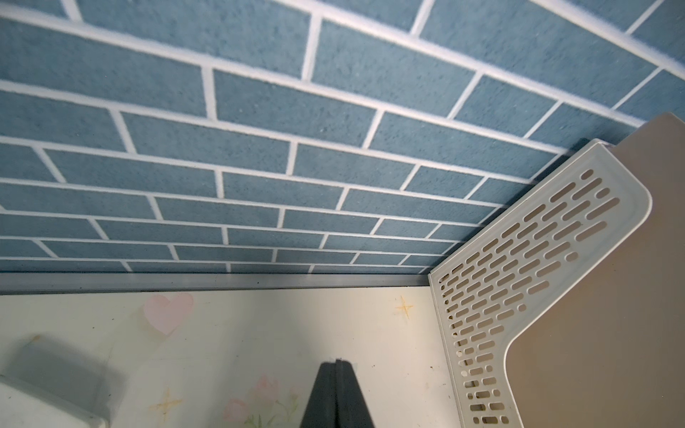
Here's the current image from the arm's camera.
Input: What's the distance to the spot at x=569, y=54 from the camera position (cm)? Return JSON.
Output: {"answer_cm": 17.8}
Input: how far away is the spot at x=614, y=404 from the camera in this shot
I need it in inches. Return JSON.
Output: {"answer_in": 8.5}
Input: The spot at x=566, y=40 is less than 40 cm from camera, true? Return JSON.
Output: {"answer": true}
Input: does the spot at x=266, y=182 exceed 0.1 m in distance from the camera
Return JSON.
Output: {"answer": true}
